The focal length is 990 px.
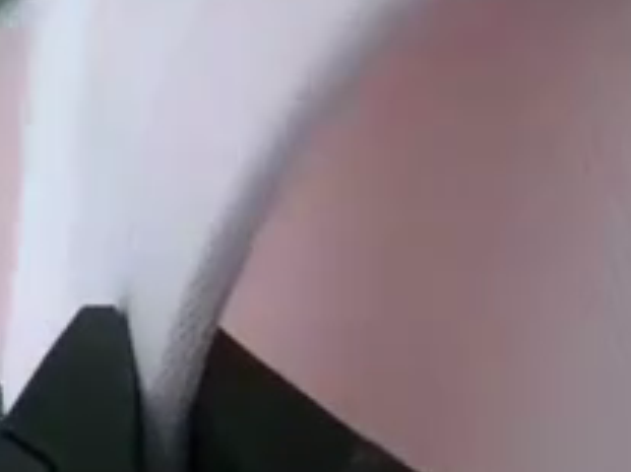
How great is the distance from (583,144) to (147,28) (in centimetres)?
5.8

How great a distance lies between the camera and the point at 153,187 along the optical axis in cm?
9.6

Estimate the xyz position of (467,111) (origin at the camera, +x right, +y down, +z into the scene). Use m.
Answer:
(0.018, -0.016, 0.134)

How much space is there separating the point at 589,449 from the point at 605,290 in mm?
22

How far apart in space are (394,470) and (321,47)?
0.034m

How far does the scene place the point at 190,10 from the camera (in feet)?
0.345

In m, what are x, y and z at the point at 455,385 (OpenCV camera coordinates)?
(0.018, 0.020, 0.144)

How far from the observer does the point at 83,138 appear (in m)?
0.117

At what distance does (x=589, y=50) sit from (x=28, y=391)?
83 mm

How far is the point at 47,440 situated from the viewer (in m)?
0.073

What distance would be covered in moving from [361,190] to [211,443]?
2.41 inches

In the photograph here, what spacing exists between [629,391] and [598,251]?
19 mm

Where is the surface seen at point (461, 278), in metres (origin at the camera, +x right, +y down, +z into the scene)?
(0.018, 0.006, 0.141)

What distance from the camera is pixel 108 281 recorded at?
0.101 metres

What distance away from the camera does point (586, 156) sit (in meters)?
0.136

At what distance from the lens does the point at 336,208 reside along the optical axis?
136 millimetres

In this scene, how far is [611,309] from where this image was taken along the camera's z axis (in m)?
0.142

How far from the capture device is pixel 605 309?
14.2 centimetres
